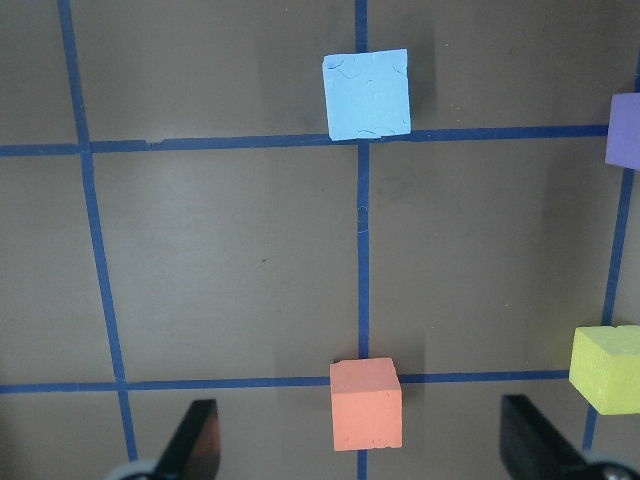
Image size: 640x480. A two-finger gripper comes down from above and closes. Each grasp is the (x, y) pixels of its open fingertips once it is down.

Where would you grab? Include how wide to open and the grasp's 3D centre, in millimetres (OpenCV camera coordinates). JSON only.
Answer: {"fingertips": [[321, 403], [408, 398]], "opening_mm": 81, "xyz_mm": [40, 151, 435]}

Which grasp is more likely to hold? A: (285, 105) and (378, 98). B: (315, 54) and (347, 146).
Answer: B

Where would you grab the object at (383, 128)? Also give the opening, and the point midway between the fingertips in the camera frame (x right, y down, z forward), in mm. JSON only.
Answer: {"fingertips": [[312, 102], [415, 91]], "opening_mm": 82, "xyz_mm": [33, -113, 367]}

